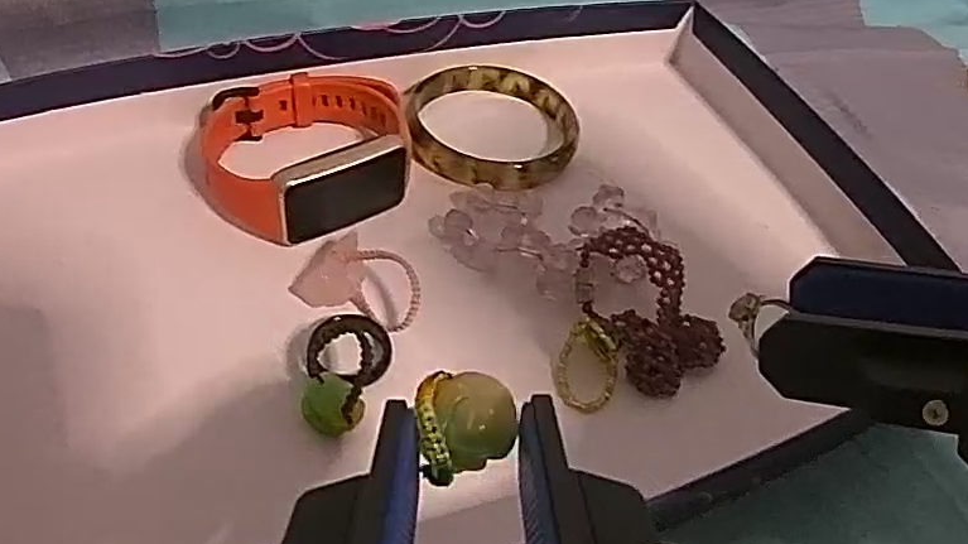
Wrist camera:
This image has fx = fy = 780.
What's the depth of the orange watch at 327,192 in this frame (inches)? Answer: The orange watch at 327,192 appears at a camera distance of 8.7 inches.
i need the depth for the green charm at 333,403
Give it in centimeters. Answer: From the viewpoint of this photo, the green charm at 333,403 is 18.2 centimeters away.
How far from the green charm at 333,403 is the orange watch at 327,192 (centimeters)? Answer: From the orange watch at 327,192 to the green charm at 333,403 it is 6.5 centimeters.
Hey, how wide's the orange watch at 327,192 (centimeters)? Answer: The physical width of the orange watch at 327,192 comes out to 6.1 centimeters.
